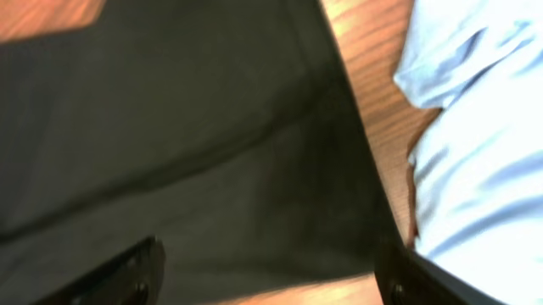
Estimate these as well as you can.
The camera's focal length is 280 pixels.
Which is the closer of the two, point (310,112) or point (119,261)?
Point (119,261).
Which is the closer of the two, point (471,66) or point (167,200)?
Point (471,66).
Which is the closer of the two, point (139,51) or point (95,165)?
Point (139,51).
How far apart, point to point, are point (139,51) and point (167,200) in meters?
0.123 m.
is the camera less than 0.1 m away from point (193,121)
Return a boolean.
False
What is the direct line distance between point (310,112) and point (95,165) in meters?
0.195 m.
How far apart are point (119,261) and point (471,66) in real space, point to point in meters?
0.193 m.
